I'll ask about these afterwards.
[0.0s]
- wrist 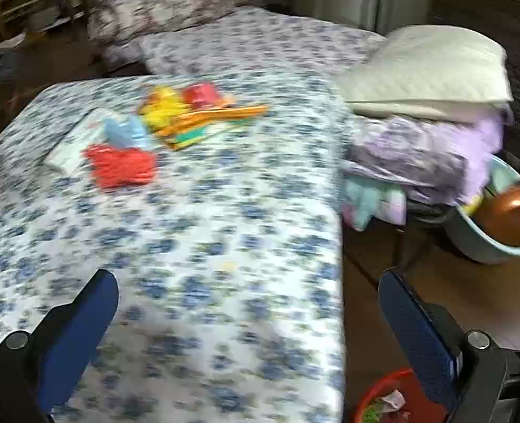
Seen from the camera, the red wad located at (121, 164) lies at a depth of 280 millimeters.
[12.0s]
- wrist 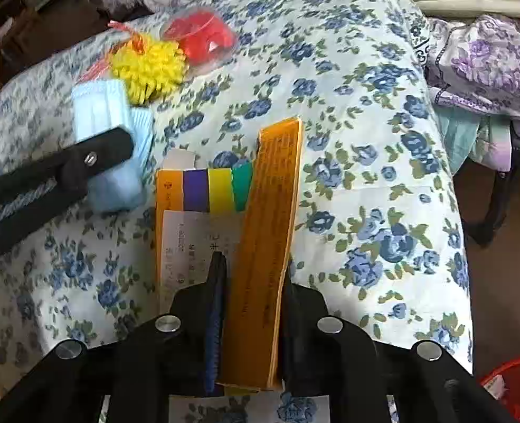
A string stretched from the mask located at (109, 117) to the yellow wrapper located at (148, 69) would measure 41 millimeters.
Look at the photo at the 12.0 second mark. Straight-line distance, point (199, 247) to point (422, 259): 92 millimeters.
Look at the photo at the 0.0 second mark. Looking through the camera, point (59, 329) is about 72 millimeters away.
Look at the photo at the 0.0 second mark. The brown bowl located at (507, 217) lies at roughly 672 millimeters from the camera.
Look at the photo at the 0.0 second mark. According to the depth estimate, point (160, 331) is 210 millimeters from the camera.
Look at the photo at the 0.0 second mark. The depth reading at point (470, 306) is 714 millimeters.
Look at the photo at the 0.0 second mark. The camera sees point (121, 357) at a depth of 195 millimeters.
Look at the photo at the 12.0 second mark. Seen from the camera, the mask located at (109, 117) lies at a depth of 157 millimeters.
